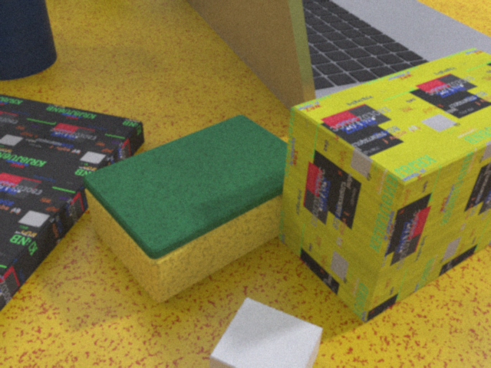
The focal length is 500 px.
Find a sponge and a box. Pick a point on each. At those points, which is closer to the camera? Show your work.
Sponge: pixel (190, 203), depth ≈ 22.4 cm
Box: pixel (391, 180), depth ≈ 17.4 cm
Depths: 17.4 < 22.4
Closer to the camera: box
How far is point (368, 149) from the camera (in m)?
0.185
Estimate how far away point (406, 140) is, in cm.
19.0
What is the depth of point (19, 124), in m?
0.307
